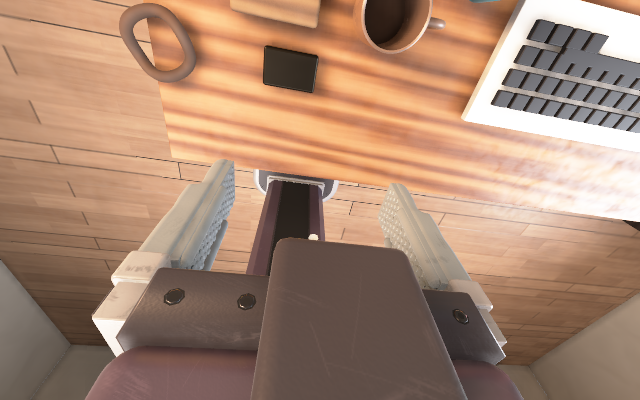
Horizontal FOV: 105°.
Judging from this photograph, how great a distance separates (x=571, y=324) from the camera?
2510 millimetres

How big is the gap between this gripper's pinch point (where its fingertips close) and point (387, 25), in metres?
0.381

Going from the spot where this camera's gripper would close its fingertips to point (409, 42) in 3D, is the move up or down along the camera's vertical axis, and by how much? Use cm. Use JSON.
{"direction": "up", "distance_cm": 20.9}

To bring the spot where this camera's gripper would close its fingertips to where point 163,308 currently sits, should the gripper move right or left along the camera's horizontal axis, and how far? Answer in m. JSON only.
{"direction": "left", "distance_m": 0.032}

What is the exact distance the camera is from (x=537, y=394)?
2.822 m

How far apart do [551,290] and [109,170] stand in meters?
3.394

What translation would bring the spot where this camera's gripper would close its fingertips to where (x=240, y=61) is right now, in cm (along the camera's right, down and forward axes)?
(-13.1, -23.2, 26.8)

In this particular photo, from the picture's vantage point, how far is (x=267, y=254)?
764mm

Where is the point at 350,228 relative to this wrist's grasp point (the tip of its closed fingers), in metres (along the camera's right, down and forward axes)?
(0.209, 0.197, 1.506)

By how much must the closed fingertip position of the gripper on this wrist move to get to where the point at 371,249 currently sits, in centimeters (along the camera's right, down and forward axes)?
(1.7, 1.7, -10.1)

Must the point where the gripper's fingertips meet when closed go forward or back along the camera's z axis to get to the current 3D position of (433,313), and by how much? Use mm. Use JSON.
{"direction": "back", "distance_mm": 87}

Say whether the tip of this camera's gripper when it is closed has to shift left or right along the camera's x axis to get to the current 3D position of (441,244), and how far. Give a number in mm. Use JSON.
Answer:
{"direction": "right", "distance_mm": 60}

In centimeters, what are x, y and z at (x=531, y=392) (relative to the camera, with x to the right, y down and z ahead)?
(240.9, 219.3, 282.9)

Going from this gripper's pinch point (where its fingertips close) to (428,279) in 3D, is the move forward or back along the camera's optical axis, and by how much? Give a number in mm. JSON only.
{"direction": "back", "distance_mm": 59}

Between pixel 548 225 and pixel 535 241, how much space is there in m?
0.153

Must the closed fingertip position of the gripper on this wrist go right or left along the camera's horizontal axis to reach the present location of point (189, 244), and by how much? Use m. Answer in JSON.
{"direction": "left", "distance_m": 0.042}

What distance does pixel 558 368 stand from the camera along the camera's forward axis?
9.023 feet

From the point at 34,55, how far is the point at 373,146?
4.909 ft

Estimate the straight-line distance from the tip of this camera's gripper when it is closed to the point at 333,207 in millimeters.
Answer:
1403

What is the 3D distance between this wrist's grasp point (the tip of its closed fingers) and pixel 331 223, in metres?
1.486
